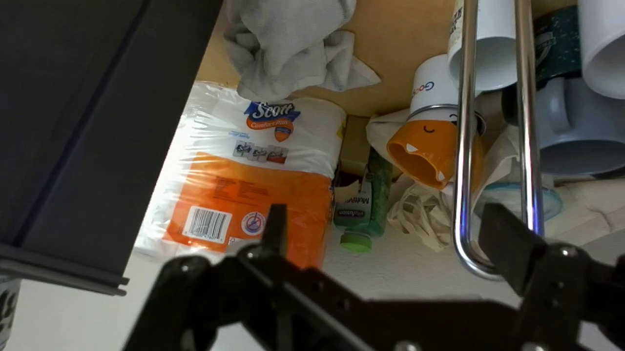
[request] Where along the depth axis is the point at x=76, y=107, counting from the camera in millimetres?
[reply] 236 millimetres
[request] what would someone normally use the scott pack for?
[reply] it's normally used for wiping up spills and cleaning surfaces.
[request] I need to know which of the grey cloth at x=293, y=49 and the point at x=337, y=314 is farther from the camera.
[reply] the grey cloth at x=293, y=49
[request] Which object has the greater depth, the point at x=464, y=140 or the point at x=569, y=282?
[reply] the point at x=464, y=140
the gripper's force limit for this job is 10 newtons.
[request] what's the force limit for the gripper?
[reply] the gripper's force limit is 10 newtons.
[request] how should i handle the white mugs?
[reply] grip gently and don't knock them together
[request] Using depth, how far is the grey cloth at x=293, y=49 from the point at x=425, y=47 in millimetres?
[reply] 177 millimetres
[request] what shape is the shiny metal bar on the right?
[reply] a long, narrow u-shaped loop
